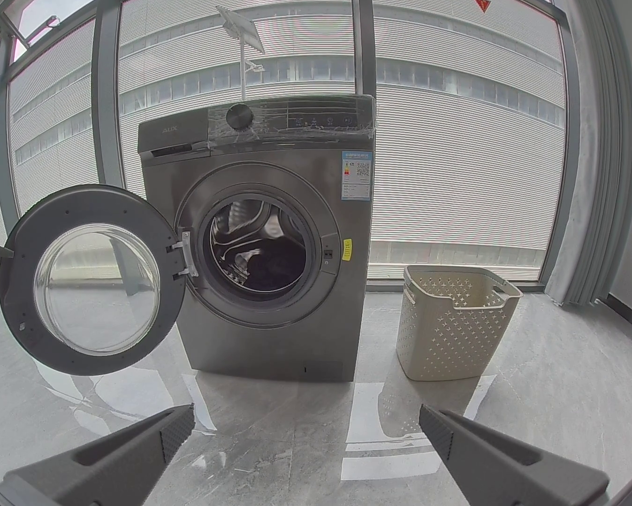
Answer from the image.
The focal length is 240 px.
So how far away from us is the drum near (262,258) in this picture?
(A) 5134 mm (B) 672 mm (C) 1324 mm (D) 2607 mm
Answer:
B
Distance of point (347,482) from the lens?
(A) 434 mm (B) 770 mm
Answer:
A
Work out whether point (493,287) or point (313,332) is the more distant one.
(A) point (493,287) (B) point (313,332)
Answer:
A
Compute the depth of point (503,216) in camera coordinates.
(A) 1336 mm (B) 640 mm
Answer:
A
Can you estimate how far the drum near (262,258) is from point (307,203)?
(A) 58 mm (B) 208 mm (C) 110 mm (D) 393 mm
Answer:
B
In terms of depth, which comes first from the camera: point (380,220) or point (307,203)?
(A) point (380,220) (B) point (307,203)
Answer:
B
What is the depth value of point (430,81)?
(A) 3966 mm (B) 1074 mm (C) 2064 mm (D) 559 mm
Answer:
B
